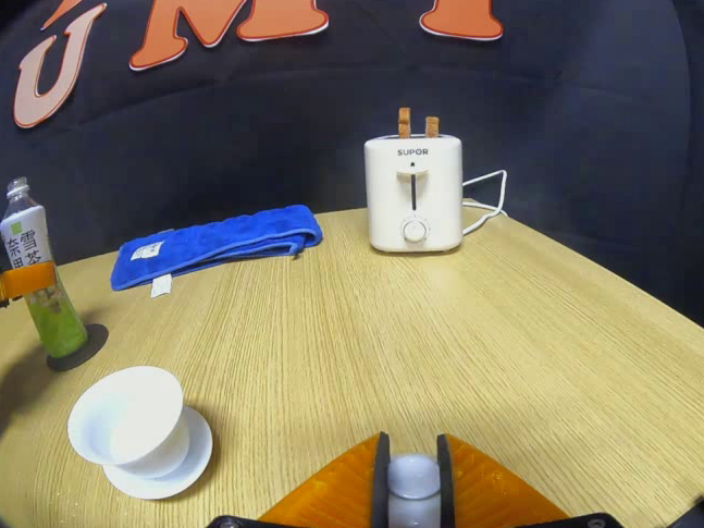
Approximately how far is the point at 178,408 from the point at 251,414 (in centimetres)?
7.5

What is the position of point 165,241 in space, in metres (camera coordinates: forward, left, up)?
(0.578, 0.344, 0.053)

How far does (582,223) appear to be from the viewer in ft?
2.22

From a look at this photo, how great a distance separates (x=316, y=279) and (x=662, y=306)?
0.43 meters

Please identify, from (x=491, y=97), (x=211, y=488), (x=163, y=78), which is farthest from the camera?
(x=491, y=97)

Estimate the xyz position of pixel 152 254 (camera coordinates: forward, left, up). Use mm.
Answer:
(527, 342, 25)

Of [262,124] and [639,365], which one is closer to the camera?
[639,365]

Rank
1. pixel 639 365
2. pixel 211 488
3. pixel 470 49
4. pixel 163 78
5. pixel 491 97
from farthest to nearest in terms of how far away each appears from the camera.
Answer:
pixel 491 97 → pixel 470 49 → pixel 163 78 → pixel 639 365 → pixel 211 488

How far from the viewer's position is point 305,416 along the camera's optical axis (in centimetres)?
21.6

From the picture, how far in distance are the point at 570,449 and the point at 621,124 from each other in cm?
76.4

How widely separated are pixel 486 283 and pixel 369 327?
0.16m

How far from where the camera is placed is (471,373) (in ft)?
0.78

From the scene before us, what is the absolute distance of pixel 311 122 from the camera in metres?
0.62

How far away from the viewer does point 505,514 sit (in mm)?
70

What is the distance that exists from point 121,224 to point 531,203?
3.069 ft

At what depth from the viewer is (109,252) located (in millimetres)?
656

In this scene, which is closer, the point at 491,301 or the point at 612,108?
the point at 491,301

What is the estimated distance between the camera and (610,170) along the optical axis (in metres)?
0.59

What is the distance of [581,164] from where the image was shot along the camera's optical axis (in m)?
0.64

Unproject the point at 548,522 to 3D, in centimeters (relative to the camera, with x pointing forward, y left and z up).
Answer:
(5.5, -4.8, -7.6)

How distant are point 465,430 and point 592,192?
72.1 centimetres

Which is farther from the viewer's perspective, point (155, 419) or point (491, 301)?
point (491, 301)

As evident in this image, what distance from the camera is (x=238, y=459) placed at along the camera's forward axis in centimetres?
17.9
